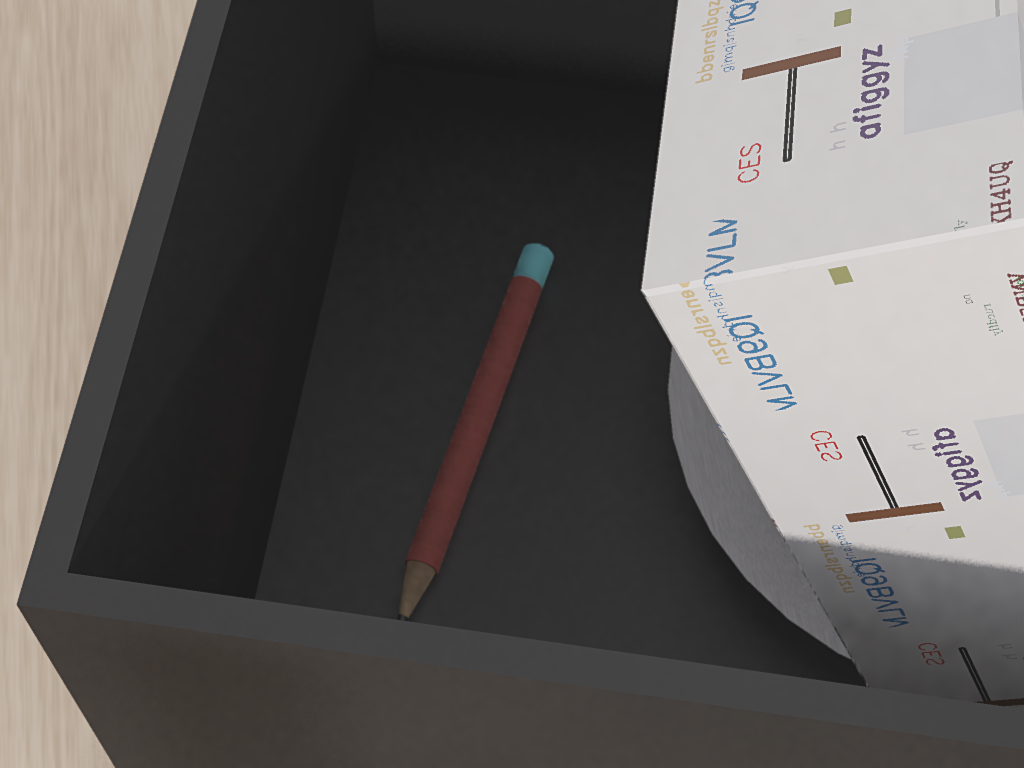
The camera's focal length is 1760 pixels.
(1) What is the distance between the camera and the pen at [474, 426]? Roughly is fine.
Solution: 19 inches
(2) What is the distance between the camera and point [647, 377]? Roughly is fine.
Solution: 20 inches
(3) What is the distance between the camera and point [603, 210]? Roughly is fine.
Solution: 21 inches
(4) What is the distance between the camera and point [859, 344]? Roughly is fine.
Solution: 11 inches
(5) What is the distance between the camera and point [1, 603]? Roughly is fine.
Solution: 18 inches
